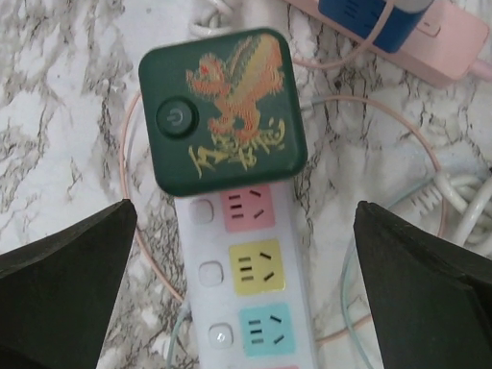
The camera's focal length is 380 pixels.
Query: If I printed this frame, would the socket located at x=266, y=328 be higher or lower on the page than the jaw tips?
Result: lower
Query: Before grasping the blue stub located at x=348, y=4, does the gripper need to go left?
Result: nope
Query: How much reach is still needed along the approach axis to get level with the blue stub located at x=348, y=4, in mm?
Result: 128 millimeters
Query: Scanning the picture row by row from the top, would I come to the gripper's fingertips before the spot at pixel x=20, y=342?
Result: yep
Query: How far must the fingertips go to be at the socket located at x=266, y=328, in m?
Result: 0.131 meters
